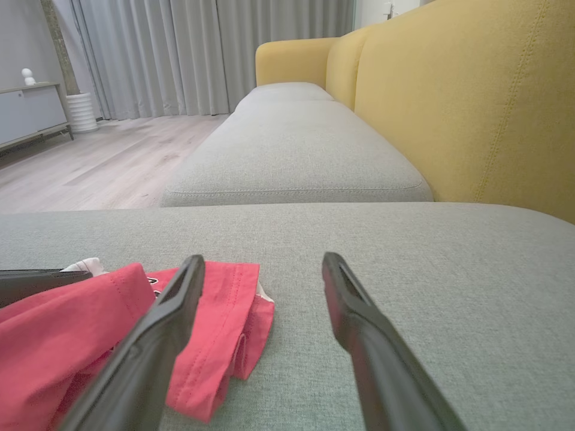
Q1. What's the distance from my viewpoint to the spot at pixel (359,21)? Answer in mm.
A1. Approximately 2840 mm

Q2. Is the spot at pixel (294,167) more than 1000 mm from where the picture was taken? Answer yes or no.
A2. No

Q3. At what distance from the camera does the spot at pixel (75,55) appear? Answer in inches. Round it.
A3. Approximately 121 in

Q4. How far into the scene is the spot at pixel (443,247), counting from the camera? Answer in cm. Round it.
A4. Approximately 30 cm

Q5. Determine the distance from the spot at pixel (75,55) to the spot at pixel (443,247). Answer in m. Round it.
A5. Approximately 4.12 m

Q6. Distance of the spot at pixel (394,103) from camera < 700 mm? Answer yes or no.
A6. No

